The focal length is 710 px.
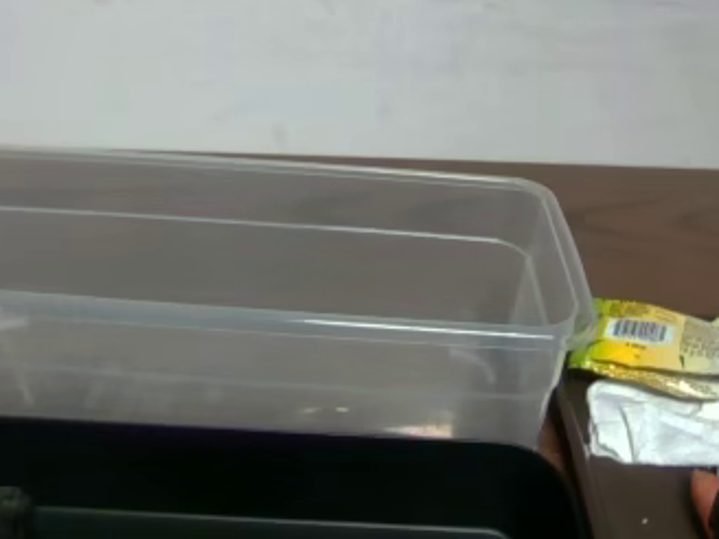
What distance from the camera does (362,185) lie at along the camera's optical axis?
1.157 feet

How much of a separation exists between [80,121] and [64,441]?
0.400 meters

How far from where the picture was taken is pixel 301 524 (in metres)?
0.283

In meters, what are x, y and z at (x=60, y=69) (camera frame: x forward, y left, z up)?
(0.582, 0.242, 0.162)

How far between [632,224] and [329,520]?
35.2 centimetres

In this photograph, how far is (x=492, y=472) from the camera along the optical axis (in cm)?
27.1

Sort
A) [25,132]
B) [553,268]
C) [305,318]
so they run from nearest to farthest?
[305,318] < [553,268] < [25,132]

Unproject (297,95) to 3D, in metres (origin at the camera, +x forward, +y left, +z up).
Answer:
(0.591, 0.051, 0.144)

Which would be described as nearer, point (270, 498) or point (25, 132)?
point (270, 498)

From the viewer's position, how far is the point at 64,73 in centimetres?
58.4

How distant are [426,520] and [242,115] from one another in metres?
0.410

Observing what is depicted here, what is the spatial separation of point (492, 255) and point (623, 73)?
309 millimetres

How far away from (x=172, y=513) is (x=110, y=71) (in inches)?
16.26

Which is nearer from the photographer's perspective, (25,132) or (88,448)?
(88,448)

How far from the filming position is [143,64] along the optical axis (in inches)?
22.77

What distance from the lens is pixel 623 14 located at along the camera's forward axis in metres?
0.553

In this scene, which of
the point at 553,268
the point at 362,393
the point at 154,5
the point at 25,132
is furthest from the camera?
the point at 25,132

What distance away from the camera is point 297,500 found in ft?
0.924

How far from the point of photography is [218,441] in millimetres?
271

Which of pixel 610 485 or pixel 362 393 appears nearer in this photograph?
pixel 362 393

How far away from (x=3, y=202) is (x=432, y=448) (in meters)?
0.259

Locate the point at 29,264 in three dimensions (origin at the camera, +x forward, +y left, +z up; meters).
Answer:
(0.390, 0.179, 0.003)

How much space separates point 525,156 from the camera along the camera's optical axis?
61.6 centimetres
